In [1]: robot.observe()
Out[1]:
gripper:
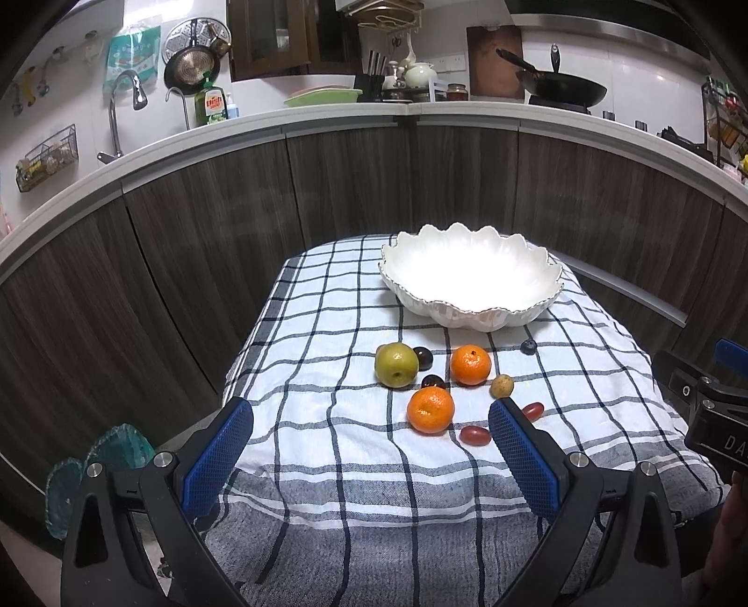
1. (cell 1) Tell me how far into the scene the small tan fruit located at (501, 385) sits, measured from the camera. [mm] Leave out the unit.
270
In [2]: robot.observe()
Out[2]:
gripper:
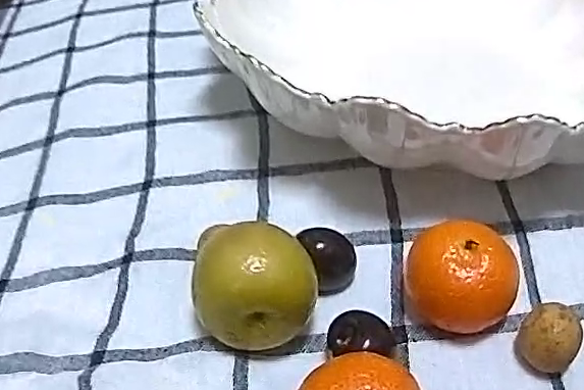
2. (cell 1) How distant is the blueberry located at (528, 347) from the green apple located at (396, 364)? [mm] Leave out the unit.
176
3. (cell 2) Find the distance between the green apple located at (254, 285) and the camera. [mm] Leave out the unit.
220
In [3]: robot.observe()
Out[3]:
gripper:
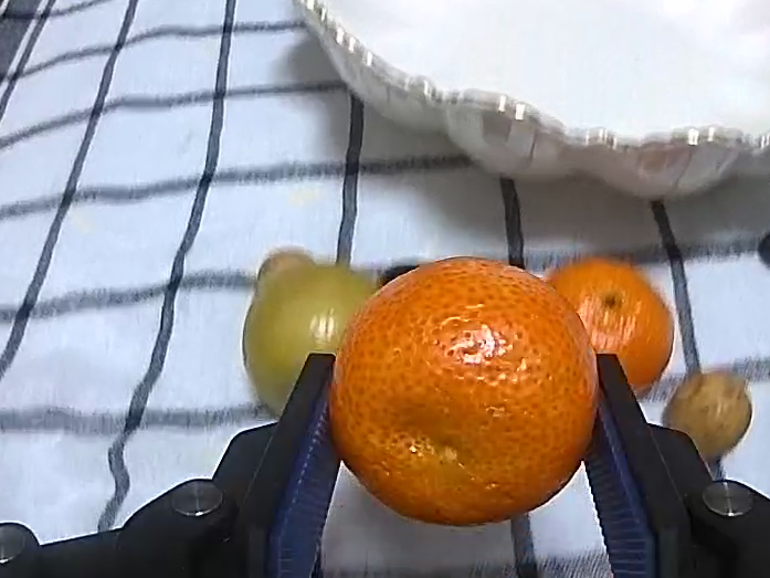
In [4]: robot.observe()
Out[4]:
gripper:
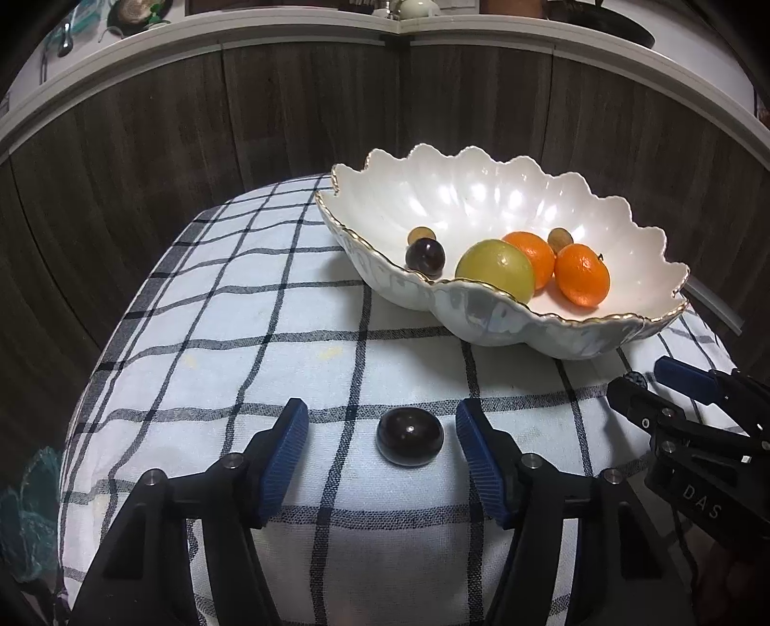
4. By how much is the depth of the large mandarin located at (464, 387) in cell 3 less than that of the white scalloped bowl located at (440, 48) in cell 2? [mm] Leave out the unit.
284
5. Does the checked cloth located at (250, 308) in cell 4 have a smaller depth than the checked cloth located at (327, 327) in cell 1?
yes
